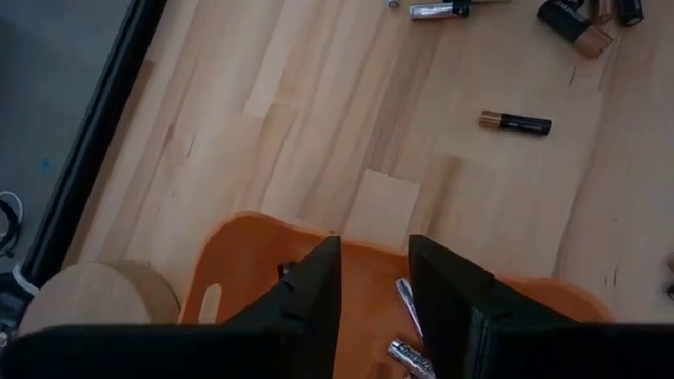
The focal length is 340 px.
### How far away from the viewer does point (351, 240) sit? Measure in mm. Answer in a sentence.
Point (351, 240) is at a depth of 196 mm.

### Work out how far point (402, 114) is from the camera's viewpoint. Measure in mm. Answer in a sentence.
The estimated depth of point (402, 114) from the camera is 252 mm.

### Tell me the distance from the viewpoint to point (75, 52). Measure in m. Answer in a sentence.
From where the picture was taken, point (75, 52) is about 1.62 m away.

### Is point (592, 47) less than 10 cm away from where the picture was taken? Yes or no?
No.

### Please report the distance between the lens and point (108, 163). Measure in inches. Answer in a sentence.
The distance from the camera to point (108, 163) is 13 in.

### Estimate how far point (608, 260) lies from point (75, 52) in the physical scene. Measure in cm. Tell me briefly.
Straight-line distance, point (75, 52) to point (608, 260): 214 cm.

